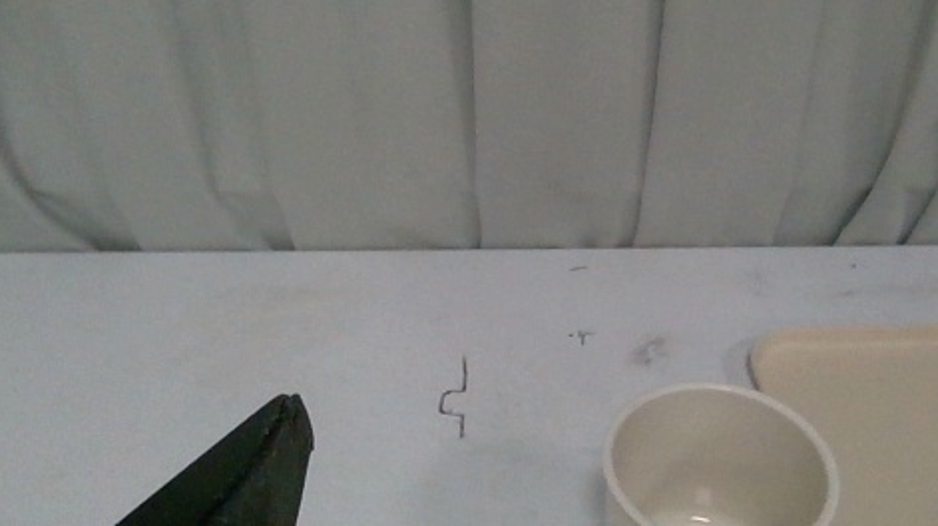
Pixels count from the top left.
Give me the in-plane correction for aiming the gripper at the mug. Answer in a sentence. Slide 78 millimetres right and 232 millimetres down.
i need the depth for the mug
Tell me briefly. Approximately 394 millimetres.
